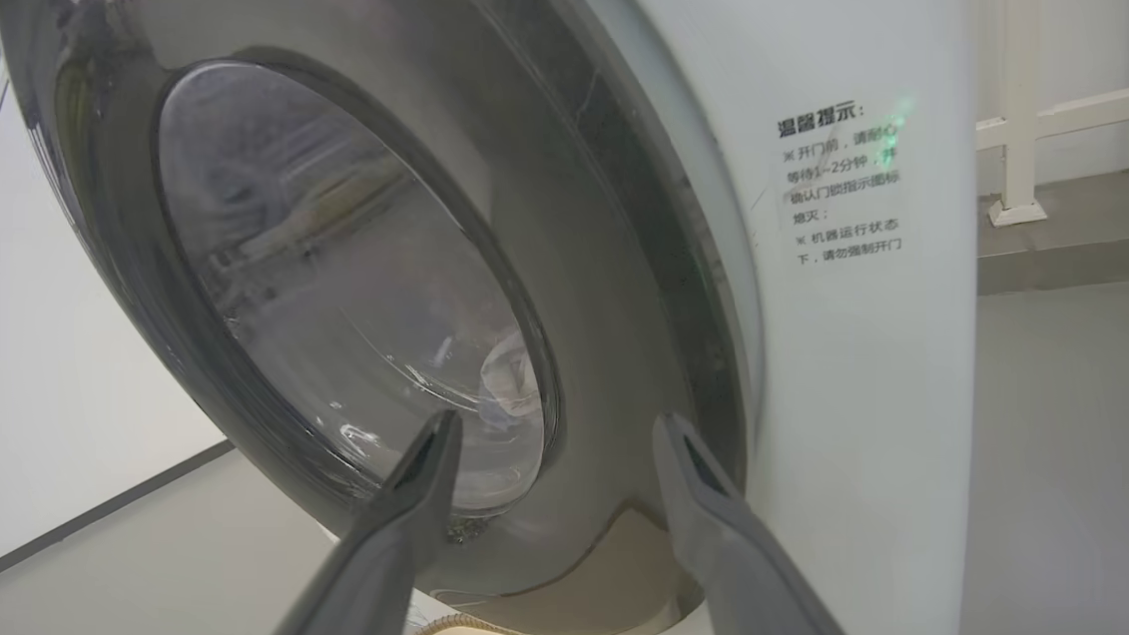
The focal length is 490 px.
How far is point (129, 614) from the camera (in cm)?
90.7
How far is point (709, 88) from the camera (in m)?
0.123
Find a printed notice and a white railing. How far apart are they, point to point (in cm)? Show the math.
Printed notice: pixel (838, 173), depth ≈ 12.0 cm
White railing: pixel (1010, 130), depth ≈ 63.4 cm
Gap in the image plane ≈ 61.9 cm
Depth gap = 63.4 - 12.0 = 51.4 cm
Distance = √(gap in the image plane² + depth gap²) = √(61.9² + 51.4²) = 80.5 cm
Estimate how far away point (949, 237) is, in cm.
11.6
